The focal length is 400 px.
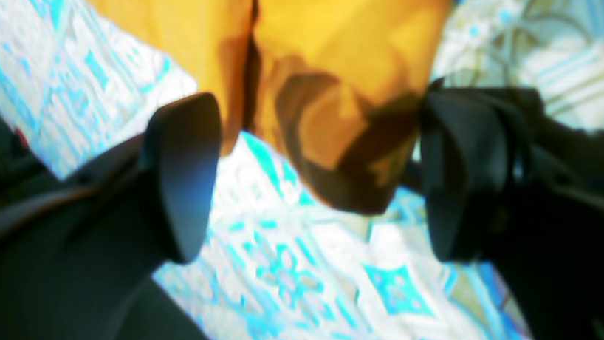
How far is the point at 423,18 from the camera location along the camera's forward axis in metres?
0.09

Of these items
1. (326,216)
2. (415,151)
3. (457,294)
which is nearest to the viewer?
(415,151)

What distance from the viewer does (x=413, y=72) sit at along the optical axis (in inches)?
3.73

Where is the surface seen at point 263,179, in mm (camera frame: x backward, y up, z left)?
(-209, -4, 19)

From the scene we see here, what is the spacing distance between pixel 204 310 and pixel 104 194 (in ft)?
1.28

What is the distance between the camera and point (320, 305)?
23.6 cm

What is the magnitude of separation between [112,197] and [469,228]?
0.07 metres

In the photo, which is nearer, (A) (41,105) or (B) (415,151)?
(B) (415,151)

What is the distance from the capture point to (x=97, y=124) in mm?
363

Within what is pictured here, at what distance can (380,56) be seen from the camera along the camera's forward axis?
0.10 m

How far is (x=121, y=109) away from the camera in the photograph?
0.988 ft

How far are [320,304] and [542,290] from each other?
17.2cm

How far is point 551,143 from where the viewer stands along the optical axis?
0.09 metres

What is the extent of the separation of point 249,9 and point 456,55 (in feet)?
0.21

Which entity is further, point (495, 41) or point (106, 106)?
point (106, 106)

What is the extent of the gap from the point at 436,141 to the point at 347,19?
1.52 inches

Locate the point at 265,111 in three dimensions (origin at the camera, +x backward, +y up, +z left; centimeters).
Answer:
(-14.9, 2.2, 1.3)

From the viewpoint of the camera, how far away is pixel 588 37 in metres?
0.08

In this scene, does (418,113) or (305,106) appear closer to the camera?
(418,113)

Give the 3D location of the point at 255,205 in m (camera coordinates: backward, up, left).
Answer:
(-0.230, -0.019, 0.026)

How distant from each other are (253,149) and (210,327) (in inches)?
12.73

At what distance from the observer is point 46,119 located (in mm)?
490

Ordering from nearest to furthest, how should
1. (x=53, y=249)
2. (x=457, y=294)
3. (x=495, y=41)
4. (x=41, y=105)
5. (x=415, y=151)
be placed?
(x=53, y=249)
(x=495, y=41)
(x=415, y=151)
(x=457, y=294)
(x=41, y=105)
